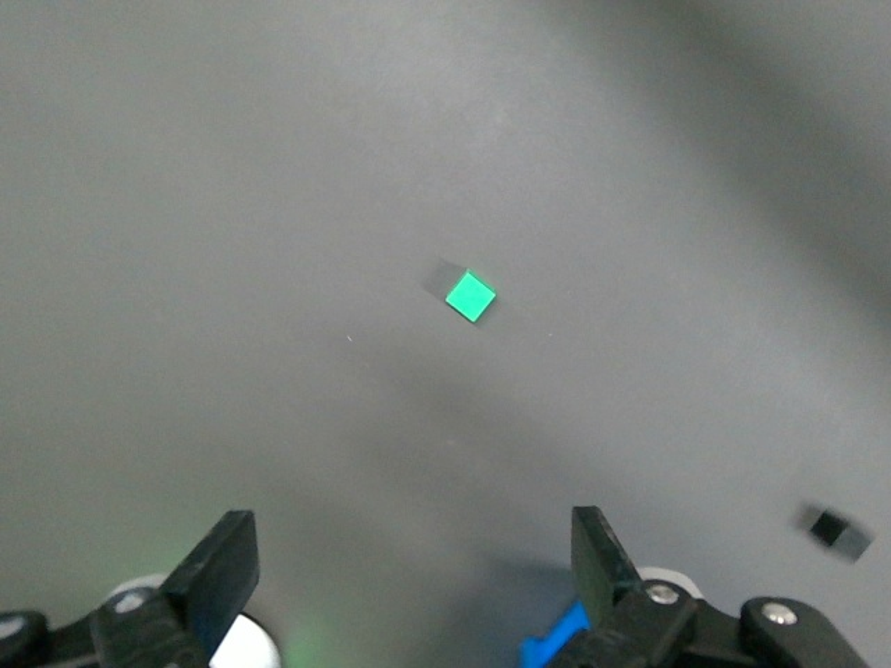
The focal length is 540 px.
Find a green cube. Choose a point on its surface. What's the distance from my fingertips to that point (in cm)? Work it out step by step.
Where the fingertips would meet: pixel (415, 543), depth ≈ 16.4 cm
Green cube: pixel (471, 295), depth ≈ 52.4 cm
Forward = object depth − fingertip depth = 52.4 − 16.4 = 36.0 cm
Right of the fingertips ≈ 3.1 cm
Down from the fingertips ≈ -10.5 cm
Distance = √(forward² + right² + down²) = √(36.0² + 3.1² + (-10.5)²) = 37.6 cm
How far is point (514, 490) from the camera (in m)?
0.609
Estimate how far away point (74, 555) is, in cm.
66.3
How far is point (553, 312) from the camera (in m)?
0.556
